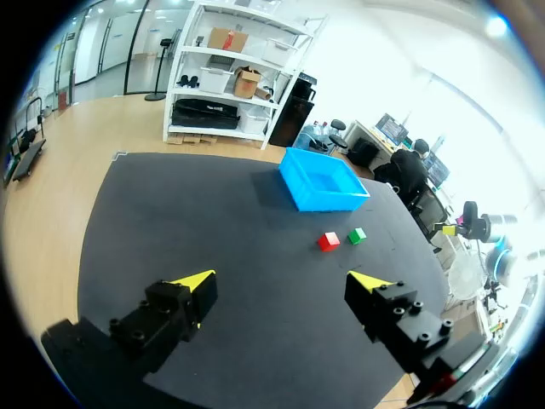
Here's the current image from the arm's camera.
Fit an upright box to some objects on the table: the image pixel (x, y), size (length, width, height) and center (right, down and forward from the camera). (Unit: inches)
- red cube: [329, 241], [1.5, 1.2, 1.1], [4.6, 3.2, 14.2] in

